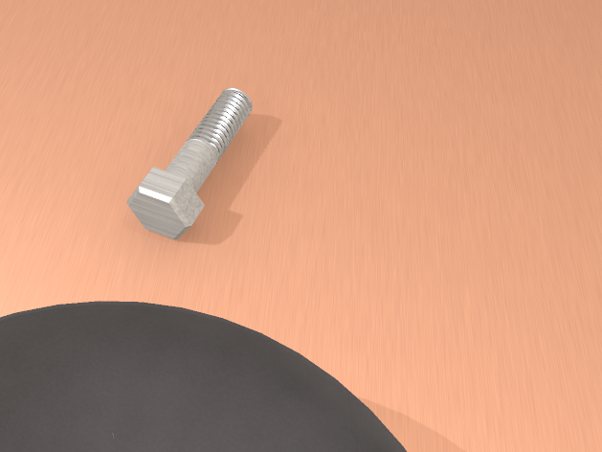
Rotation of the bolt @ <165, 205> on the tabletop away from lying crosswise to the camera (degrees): 68
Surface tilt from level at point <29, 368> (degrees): 54
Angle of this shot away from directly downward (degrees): 39
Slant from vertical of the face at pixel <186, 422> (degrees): 59
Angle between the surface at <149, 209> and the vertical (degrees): 0
